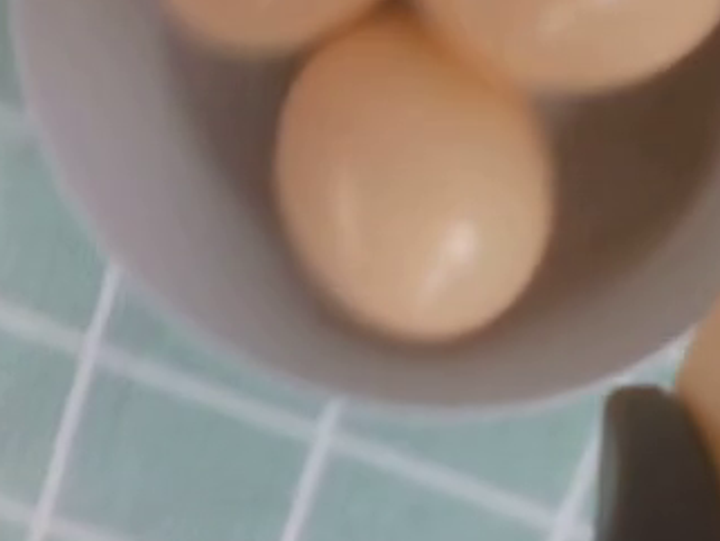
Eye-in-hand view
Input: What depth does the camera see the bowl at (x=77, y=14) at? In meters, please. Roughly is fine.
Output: around 0.22 m
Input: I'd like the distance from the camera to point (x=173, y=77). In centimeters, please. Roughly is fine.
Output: around 24 cm
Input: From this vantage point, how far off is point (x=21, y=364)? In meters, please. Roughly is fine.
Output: around 0.27 m
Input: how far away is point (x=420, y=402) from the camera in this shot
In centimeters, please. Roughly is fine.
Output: around 21 cm
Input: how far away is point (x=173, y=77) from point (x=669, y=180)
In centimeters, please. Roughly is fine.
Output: around 9 cm
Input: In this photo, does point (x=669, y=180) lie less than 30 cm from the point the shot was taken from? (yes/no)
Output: yes
